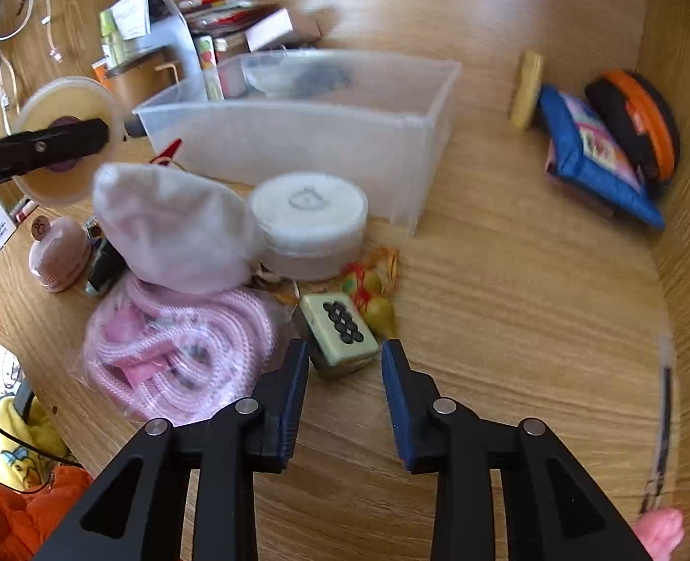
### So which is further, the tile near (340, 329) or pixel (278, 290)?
pixel (278, 290)

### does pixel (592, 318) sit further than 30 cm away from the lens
nope

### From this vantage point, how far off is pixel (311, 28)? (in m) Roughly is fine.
0.30

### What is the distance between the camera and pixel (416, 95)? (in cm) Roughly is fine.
24

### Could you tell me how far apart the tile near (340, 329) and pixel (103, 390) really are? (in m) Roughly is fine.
0.13

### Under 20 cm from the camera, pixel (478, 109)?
nope

